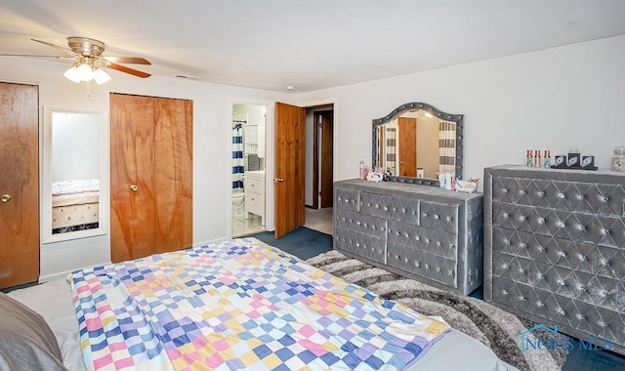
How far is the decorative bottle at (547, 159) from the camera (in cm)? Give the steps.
Edge pixels: (546, 149), (546, 168)
True size ≈ 16.3 cm
Size in the image = 168 - 149 = 19 px
Focal length ≈ 340 px
Depth = focal length * true size / size in the image = 340 * 16.3 / 19 = 291.7 cm
